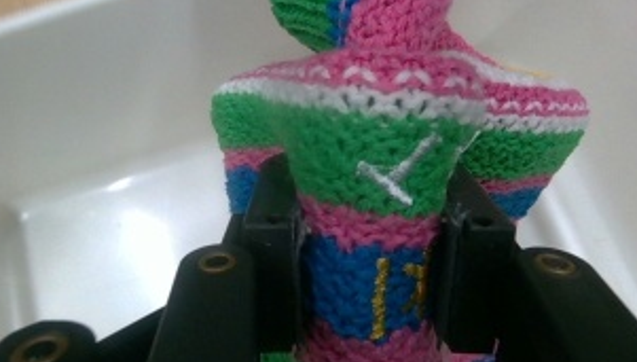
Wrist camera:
the spot at pixel column 343, row 308 camera range:
7.8 cm
true distance the spot at pixel column 136, row 87 to the spot at pixel column 271, row 208:
10.0 cm
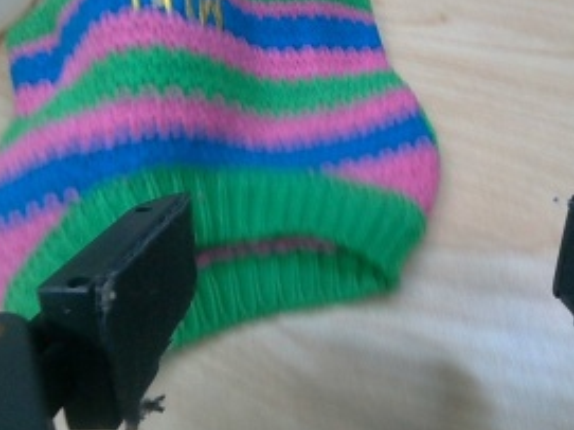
the spot at pixel column 221, row 132 camera range:
14.9 cm
true distance the spot at pixel column 113, row 390 to the spot at pixel column 200, row 189:
7.6 cm
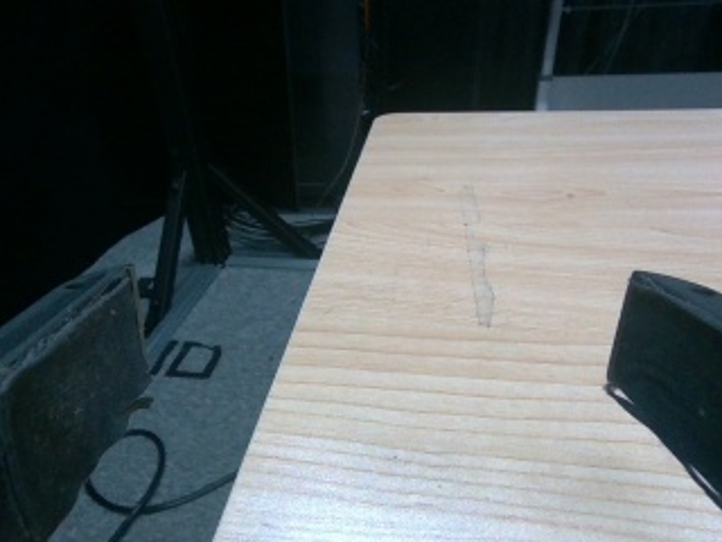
the spot at pixel column 37, row 459 camera range:
6.0 cm
true distance the spot at pixel column 43, row 366 to the spot at pixel column 37, row 459:
1.2 cm
